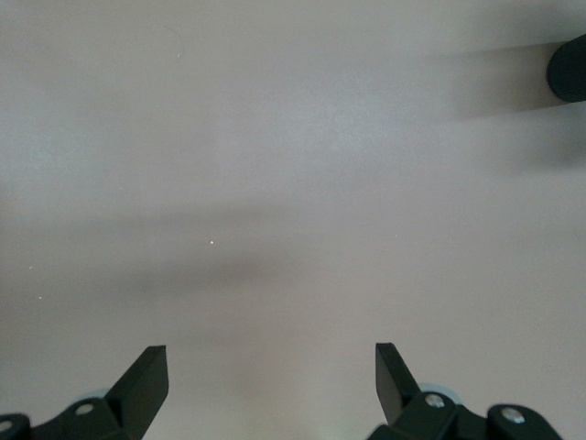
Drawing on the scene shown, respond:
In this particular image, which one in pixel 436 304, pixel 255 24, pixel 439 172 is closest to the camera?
pixel 255 24

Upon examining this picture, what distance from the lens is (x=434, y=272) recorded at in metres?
0.608

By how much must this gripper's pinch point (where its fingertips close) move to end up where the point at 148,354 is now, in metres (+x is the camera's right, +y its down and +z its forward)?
(-0.060, 0.004, 0.006)

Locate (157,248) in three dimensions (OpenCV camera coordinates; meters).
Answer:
(-0.232, 0.046, 0.597)

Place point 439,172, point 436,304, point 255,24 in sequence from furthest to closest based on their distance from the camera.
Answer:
point 436,304 → point 439,172 → point 255,24

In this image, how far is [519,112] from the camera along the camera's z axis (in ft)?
1.853

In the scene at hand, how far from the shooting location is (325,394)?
0.644 meters

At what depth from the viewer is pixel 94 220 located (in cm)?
58.7

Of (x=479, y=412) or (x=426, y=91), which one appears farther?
(x=479, y=412)

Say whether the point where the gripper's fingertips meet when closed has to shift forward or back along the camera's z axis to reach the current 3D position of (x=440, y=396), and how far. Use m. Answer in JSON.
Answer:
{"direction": "back", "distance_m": 0.054}

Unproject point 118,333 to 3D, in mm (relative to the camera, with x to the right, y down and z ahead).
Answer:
(-312, 197, 621)

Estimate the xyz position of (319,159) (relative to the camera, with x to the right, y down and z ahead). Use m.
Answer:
(0.038, -0.099, 0.575)

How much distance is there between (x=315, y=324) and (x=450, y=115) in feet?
1.355

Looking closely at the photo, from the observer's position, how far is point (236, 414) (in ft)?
2.130

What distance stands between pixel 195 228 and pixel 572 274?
0.655m

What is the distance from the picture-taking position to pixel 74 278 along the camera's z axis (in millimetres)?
603

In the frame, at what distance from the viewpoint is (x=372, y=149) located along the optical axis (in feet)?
1.879

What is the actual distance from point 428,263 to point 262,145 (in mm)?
344

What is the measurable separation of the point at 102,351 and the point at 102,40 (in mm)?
519

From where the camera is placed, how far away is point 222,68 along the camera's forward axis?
54.9 centimetres

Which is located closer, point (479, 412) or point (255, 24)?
point (255, 24)

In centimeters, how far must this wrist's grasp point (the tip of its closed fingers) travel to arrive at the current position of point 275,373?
51.9

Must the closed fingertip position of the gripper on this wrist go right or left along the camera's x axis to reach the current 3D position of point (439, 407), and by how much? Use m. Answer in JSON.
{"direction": "right", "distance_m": 0.052}

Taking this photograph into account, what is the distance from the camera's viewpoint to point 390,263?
604 mm

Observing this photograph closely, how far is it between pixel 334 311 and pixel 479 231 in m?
0.281

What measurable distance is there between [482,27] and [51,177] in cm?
72.6

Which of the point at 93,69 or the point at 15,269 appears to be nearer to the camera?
the point at 93,69
